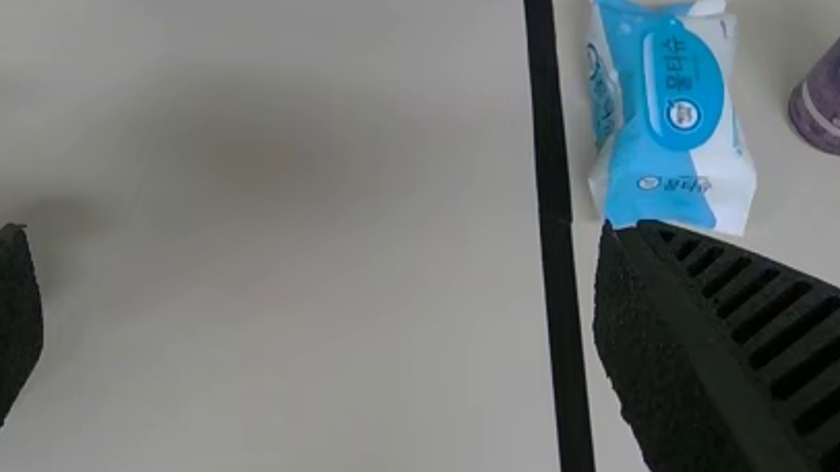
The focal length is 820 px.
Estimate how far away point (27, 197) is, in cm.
47.3
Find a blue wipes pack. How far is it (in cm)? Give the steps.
Position in the image: (675, 162)
Edge pixels: (593, 114), (734, 111)
Size in pixels = sqrt((734 - 593)^2 + (114 - 111)^2) = 141 px
Actual size ≈ 7.8 cm
Depth = focal length * actual size / size in pixels = 820 * 7.8 / 141 = 45.4 cm
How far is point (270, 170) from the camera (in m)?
0.483
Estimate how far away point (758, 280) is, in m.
0.094
